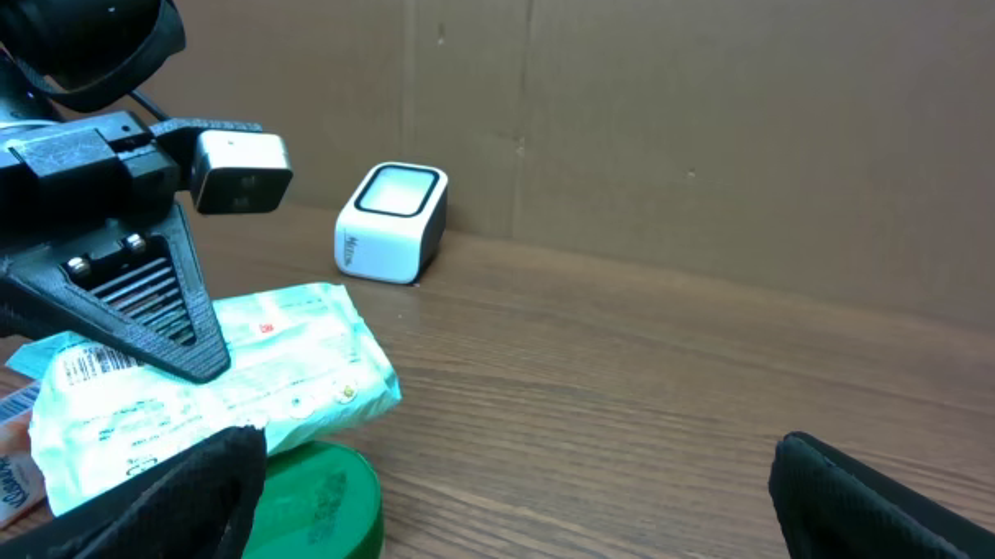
How far apart are the fingertips and the barcode located at (x=95, y=361) (inches)? Write numbers in words.
=> seven inches
